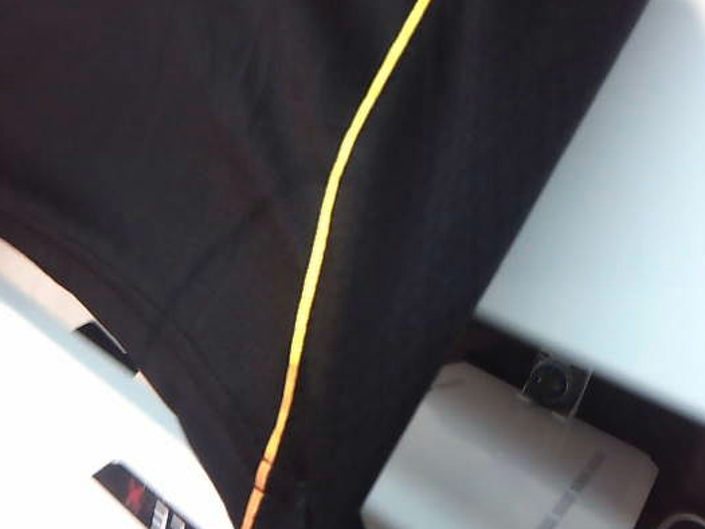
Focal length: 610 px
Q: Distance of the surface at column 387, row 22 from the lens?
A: 0.186 m
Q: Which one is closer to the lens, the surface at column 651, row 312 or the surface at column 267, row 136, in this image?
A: the surface at column 651, row 312
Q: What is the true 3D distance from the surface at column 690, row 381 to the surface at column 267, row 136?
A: 0.151 m
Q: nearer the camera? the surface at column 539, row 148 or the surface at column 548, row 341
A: the surface at column 539, row 148
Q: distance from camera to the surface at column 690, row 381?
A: 0.152 m
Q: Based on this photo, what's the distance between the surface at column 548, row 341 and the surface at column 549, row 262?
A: 0.023 m
